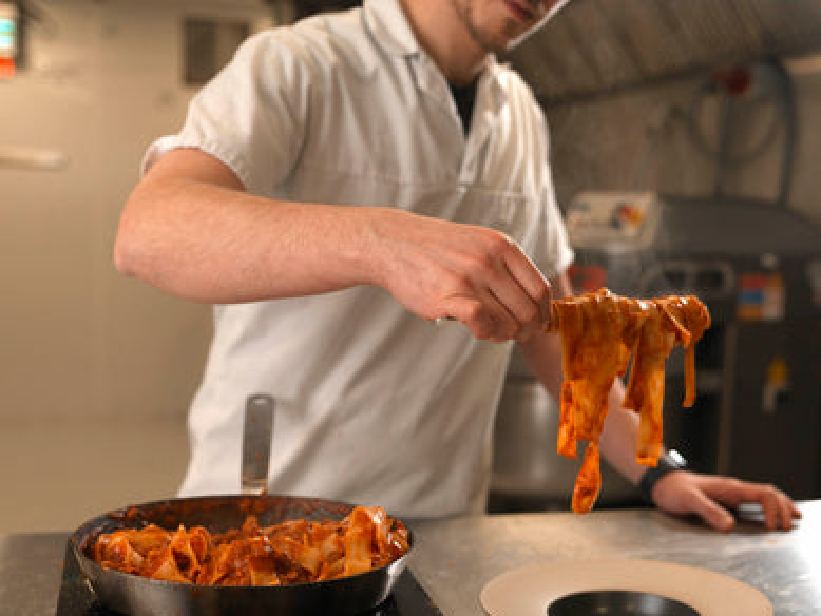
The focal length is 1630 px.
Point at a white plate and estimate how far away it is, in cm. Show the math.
Location: (627, 576)
Edges: (482, 595), (773, 610)
Apparent size = √((773 − 482)² + (610 − 595)²) = 291 px
Actual size ≈ 24.3 cm
Depth = focal length × actual size / apparent size = 1630 × 24.3 / 291 = 136.1 cm
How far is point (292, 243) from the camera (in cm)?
136.3
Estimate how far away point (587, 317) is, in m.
1.32
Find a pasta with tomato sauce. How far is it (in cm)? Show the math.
Location: (256, 549)
Edges: (91, 557), (408, 545)
Apparent size = √((408 − 91)² + (557 − 545)²) = 317 px
Actual size ≈ 24.4 cm
Depth = focal length × actual size / apparent size = 1630 × 24.4 / 317 = 125.5 cm
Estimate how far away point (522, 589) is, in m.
1.35
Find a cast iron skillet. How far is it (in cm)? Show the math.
Location: (231, 600)
Edges: (74, 553), (399, 574)
Apparent size = √((399 − 74)² + (574 − 553)²) = 326 px
Actual size ≈ 23.8 cm
Depth = focal length × actual size / apparent size = 1630 × 23.8 / 326 = 119.0 cm
